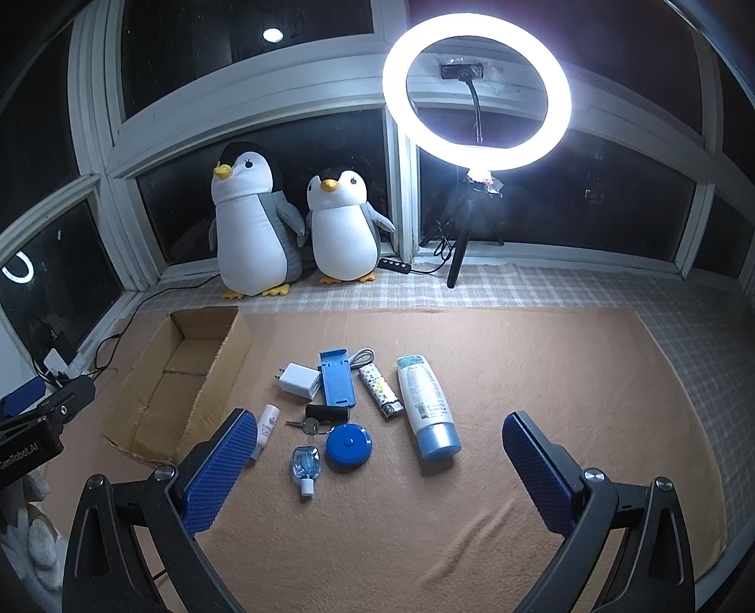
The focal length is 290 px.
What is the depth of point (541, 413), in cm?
30.7
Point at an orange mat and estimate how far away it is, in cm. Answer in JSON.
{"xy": [543, 359], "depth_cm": 36.9}
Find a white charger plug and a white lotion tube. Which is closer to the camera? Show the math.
White charger plug: pixel (298, 381), depth ≈ 34.7 cm
White lotion tube: pixel (427, 406), depth ≈ 30.3 cm
Compare the depths: 30.3 < 34.7
Closer to the camera: white lotion tube
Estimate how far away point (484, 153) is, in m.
0.361
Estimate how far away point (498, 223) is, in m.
0.563
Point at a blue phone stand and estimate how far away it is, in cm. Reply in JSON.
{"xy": [336, 380], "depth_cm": 35.7}
